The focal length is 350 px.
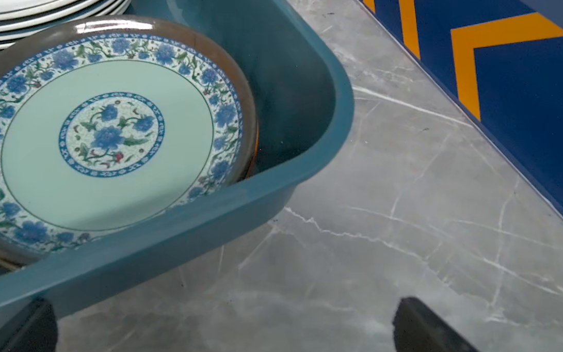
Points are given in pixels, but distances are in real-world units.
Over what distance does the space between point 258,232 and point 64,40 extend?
6.18 inches

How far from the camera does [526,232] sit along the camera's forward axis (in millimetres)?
225

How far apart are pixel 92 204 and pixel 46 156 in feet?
0.12

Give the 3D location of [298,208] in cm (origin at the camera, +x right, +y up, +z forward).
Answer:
(0.8, -1.6, 20.4)

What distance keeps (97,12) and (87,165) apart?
0.12 metres

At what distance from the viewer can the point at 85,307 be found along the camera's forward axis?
0.498 ft

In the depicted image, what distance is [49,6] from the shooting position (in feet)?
0.60

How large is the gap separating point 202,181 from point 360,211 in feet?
0.31

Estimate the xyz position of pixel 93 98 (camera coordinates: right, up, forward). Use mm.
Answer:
(-108, 41, 181)

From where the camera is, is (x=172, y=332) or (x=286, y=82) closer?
(x=172, y=332)

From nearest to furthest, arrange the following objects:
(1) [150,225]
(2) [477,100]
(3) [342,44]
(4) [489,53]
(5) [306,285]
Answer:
(1) [150,225] < (5) [306,285] < (3) [342,44] < (4) [489,53] < (2) [477,100]

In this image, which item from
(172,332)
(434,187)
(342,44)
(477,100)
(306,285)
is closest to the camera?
(172,332)

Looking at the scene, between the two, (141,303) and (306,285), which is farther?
(306,285)

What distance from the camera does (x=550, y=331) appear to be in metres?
0.20

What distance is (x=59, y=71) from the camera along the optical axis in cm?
18.1

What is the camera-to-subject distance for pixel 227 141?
176mm

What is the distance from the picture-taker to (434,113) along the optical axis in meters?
0.27

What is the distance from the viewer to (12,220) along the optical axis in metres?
0.13

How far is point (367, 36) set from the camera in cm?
30.5

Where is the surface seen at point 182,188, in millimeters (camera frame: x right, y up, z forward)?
(-48, -5, 163)

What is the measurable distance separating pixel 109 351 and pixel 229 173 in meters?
0.09

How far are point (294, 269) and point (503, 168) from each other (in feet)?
0.51

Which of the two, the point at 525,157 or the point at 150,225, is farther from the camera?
the point at 525,157
